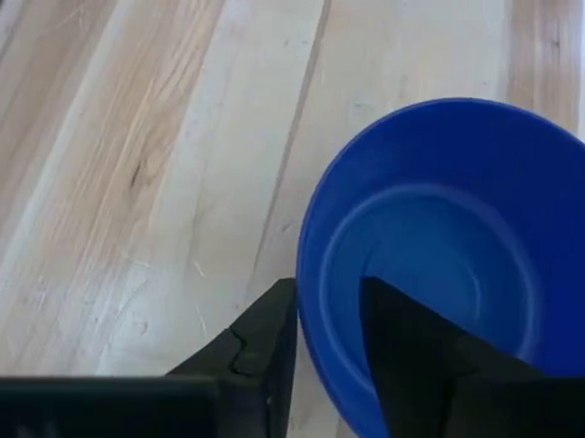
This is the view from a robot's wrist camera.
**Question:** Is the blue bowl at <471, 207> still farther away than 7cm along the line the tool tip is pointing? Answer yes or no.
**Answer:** no

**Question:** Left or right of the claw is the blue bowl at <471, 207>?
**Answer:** The answer is right.

